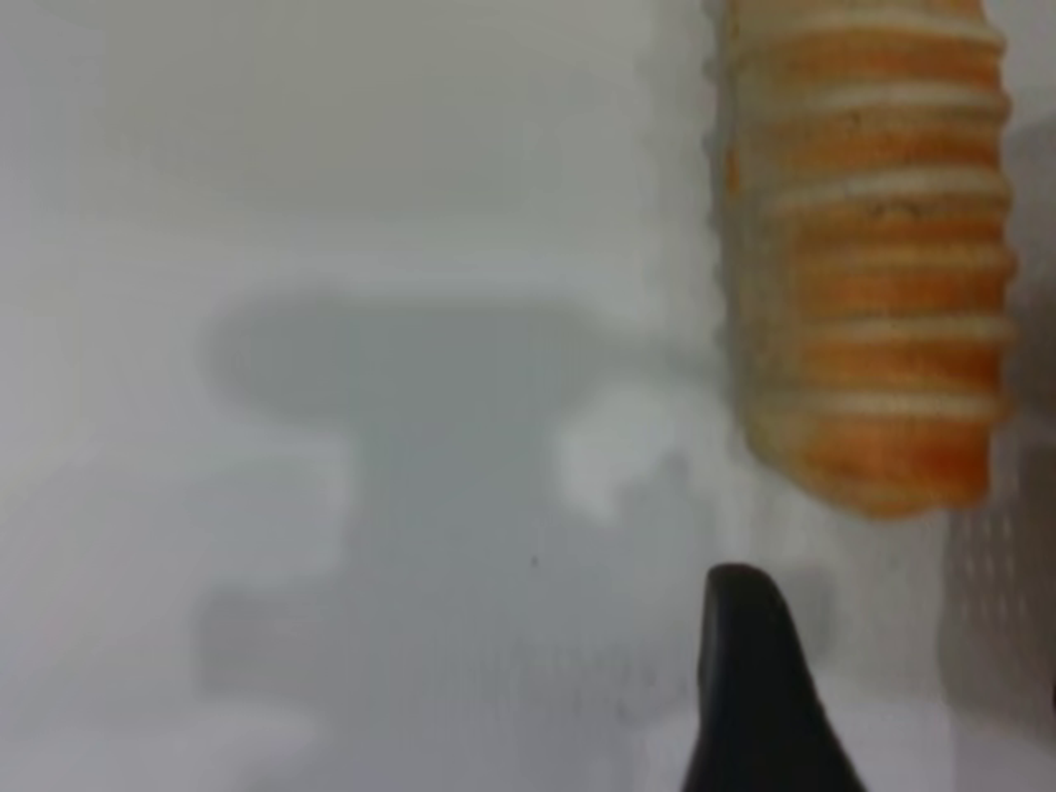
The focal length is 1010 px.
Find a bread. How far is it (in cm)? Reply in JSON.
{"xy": [867, 281], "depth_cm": 22.2}
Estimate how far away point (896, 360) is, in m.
0.221
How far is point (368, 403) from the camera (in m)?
0.244
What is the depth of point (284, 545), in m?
0.240
